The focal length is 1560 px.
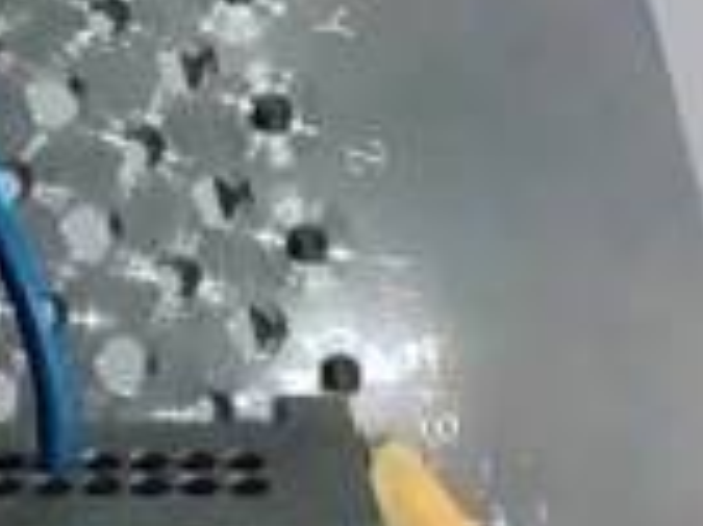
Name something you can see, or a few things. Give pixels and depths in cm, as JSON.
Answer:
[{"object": "perforated table", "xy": [585, 299], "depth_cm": 24.6}]

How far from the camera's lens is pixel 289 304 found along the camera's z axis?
23.2 centimetres

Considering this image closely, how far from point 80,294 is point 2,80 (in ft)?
0.108

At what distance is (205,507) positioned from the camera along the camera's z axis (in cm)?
10.4

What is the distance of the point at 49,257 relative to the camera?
0.221 metres

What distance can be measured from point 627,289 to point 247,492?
5.91 inches

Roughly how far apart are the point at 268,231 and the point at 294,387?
0.023 m

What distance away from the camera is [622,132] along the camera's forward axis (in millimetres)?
250

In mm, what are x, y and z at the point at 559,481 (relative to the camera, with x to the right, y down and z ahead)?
(30, 33, 243)

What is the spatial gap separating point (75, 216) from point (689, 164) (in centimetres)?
9.5

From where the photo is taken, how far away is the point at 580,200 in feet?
0.810

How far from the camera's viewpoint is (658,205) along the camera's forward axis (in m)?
0.251

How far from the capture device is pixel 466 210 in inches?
9.50

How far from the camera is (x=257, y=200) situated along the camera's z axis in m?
0.232

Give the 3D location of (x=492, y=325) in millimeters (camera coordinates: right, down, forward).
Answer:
(21, 9, 242)
